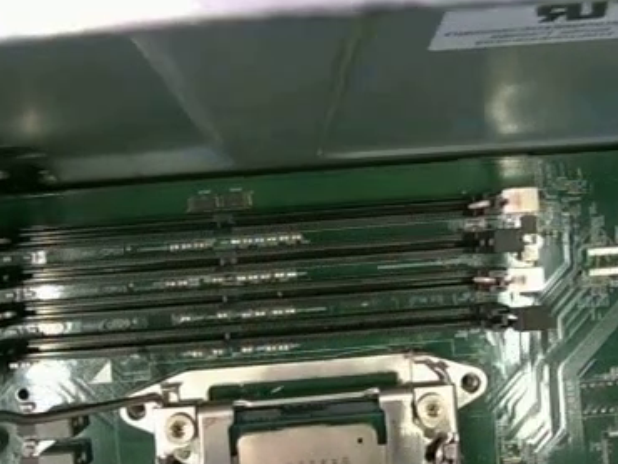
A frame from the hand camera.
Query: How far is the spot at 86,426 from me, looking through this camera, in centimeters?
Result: It's about 18.3 centimeters away.
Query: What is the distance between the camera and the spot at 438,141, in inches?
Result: Looks like 6.7 inches.
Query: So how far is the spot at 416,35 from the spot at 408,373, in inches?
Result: About 4.8 inches apart.
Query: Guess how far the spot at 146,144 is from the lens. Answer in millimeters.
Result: 156 millimeters, roughly.
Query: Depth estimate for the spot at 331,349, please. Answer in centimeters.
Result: I'd estimate 18.4 centimeters.
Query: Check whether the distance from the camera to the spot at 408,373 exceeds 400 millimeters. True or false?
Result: False.
